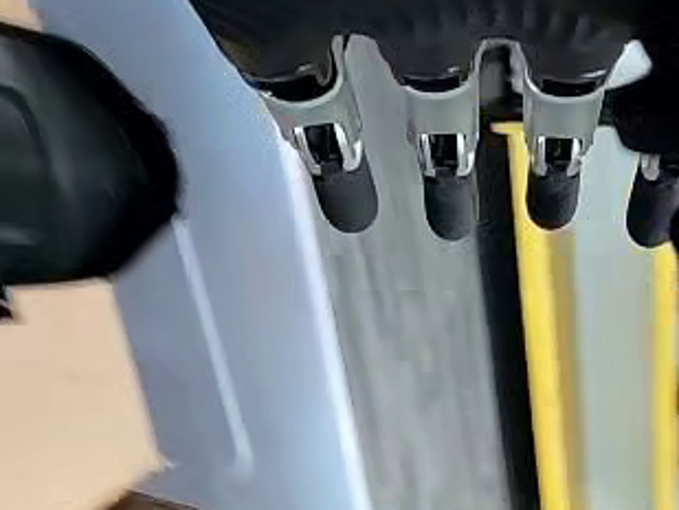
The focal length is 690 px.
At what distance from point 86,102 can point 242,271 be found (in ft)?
0.370

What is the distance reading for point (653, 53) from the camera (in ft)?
0.200

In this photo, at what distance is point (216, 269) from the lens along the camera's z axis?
0.437 metres

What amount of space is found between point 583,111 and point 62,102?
0.293m

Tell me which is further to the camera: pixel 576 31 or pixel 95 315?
pixel 95 315

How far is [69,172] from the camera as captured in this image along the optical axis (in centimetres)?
37.8

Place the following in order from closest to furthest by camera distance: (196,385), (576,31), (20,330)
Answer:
(576,31) → (20,330) → (196,385)

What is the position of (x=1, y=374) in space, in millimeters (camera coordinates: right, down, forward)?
(-151, 58, 351)

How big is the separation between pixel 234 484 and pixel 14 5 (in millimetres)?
303

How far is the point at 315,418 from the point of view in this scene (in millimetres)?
449

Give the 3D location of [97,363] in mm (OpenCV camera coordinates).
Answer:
(-125, 60, 396)

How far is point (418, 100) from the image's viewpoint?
5.93 inches

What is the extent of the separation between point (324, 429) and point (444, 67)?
360mm

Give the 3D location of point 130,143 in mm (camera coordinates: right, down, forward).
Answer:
(-103, -54, 401)

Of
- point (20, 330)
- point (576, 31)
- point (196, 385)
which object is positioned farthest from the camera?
point (196, 385)

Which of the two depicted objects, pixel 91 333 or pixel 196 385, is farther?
pixel 196 385

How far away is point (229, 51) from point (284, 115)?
37mm

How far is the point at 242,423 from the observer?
47.1cm

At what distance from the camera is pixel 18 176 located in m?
0.357

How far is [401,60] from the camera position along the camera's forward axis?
115 millimetres

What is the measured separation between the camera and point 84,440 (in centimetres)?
38.7

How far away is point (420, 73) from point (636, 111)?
6.8 cm
